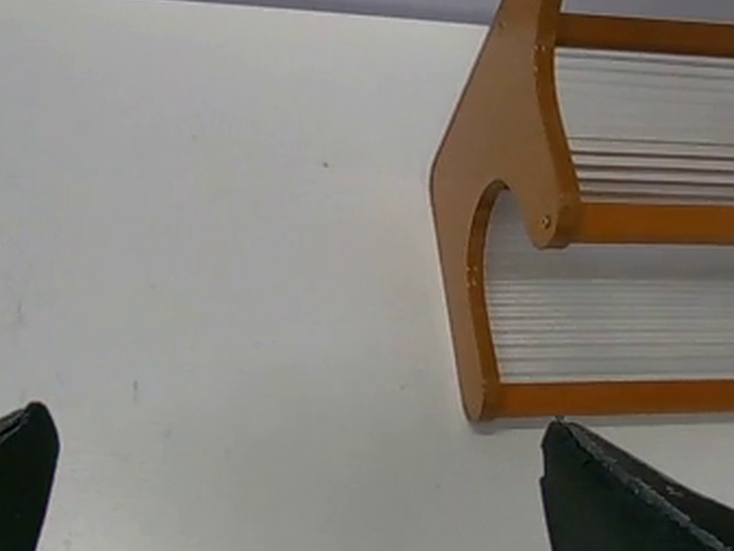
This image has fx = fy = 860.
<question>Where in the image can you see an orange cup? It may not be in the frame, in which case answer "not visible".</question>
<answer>not visible</answer>
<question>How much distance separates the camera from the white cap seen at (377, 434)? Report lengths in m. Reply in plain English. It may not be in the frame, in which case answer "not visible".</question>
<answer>not visible</answer>
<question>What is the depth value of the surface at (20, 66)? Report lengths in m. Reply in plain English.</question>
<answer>The depth of the surface at (20, 66) is 0.594 m.</answer>
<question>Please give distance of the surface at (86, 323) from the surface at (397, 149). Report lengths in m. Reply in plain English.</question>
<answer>The 3D distance between the surface at (86, 323) and the surface at (397, 149) comes to 0.251 m.</answer>
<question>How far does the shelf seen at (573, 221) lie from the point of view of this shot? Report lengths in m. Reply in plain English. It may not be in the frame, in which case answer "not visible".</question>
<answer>Relative to the camera, the shelf seen at (573, 221) sits at a depth of 0.408 m.</answer>
